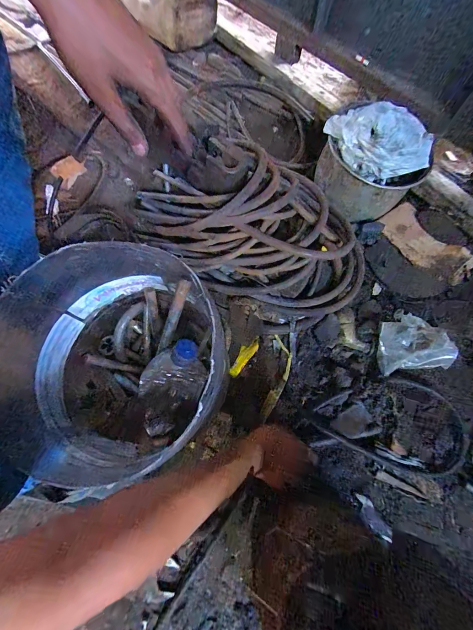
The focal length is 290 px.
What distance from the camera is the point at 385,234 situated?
0.678 metres

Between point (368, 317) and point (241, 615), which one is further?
point (368, 317)

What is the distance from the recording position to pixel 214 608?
43.2cm

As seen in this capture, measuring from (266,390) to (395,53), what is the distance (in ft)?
2.673

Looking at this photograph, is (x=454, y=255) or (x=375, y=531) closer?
(x=375, y=531)

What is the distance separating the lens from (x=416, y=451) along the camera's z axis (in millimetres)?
529

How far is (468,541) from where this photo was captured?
0.481 metres

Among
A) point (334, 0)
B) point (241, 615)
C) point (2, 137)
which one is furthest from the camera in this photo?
point (334, 0)

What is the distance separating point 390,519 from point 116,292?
0.581 m

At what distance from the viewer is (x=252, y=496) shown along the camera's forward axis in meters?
0.493

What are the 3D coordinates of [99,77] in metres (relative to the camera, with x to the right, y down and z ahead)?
(-0.110, -0.191, 0.232)

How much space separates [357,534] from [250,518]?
173 millimetres

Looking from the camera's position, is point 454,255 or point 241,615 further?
point 454,255

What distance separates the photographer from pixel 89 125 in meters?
0.715

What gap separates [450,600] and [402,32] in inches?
39.80

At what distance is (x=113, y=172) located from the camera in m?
0.714

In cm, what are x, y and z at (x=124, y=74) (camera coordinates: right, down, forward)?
(-9.1, -19.6, 23.5)

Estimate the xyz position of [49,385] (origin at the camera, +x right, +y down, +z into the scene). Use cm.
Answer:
(-24.5, 9.2, 37.7)

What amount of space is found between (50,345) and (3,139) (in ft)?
0.837

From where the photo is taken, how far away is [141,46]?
234mm

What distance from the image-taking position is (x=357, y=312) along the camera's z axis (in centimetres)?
58.8

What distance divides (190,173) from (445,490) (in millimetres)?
749

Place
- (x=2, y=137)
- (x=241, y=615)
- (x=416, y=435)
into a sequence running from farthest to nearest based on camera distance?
(x=416, y=435), (x=241, y=615), (x=2, y=137)
